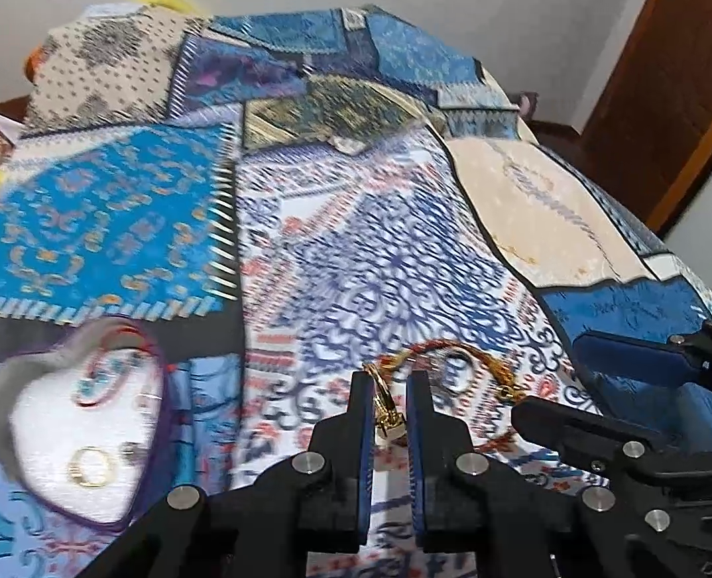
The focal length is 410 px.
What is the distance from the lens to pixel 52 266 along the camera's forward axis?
20.8 centimetres

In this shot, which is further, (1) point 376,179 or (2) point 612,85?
(2) point 612,85

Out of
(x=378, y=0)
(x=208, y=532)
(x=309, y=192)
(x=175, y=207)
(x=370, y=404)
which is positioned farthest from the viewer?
(x=378, y=0)

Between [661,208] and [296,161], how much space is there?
1.25m

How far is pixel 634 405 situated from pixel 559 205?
20.5 cm

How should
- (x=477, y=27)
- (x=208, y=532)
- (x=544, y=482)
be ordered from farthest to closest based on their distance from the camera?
(x=477, y=27) → (x=544, y=482) → (x=208, y=532)

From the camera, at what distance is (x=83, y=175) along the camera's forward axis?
261mm

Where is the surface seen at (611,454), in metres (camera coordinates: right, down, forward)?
(0.075, 0.050, 0.097)

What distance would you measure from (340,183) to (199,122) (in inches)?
8.32

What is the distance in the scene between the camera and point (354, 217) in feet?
0.81

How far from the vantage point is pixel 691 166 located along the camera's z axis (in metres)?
0.87

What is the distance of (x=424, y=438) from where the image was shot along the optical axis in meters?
0.09

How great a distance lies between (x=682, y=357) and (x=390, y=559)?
0.14m

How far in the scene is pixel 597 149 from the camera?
1794 millimetres

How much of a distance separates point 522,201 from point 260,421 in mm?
274

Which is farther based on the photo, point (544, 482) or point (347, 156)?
point (347, 156)

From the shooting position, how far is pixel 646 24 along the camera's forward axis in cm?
129.5

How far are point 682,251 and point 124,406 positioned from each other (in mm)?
1398

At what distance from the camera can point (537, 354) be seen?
18.5 cm

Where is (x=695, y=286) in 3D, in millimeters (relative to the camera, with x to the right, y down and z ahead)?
(311, -1, 279)

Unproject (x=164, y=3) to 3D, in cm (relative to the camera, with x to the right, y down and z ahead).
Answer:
(-66.3, -93.4, 99.9)

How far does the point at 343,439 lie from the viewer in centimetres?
9.1

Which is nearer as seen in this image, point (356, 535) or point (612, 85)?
point (356, 535)
